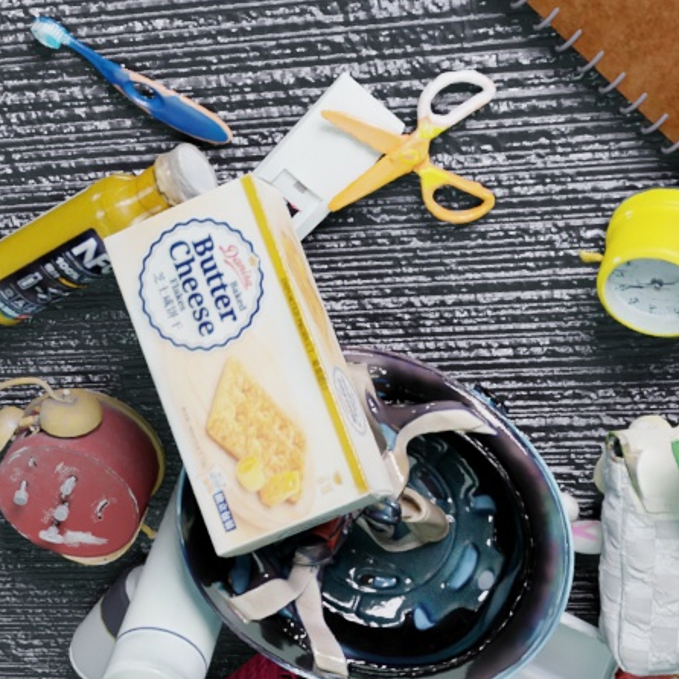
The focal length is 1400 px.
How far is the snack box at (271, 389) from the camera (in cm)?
84.8
